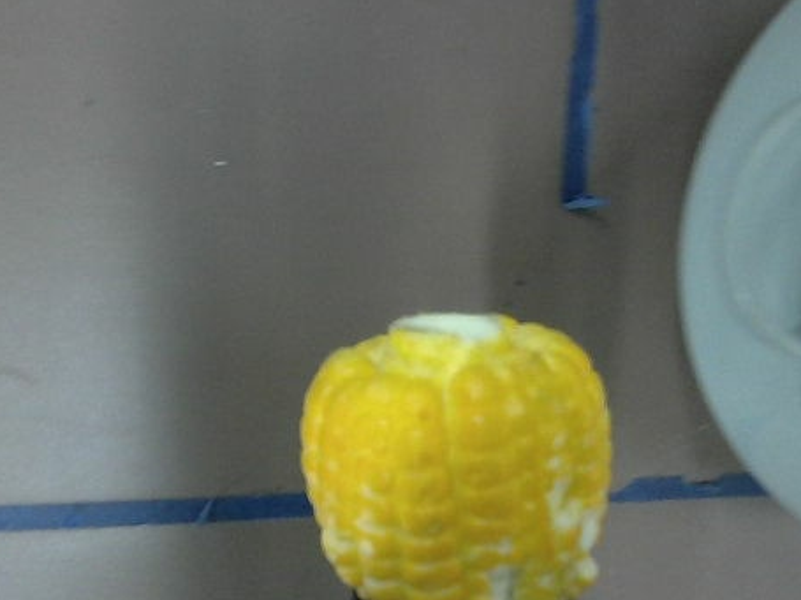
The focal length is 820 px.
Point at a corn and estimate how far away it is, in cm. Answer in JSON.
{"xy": [458, 449], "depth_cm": 12.9}
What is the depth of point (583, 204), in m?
0.321
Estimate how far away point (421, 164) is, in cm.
31.3
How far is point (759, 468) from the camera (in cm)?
28.1
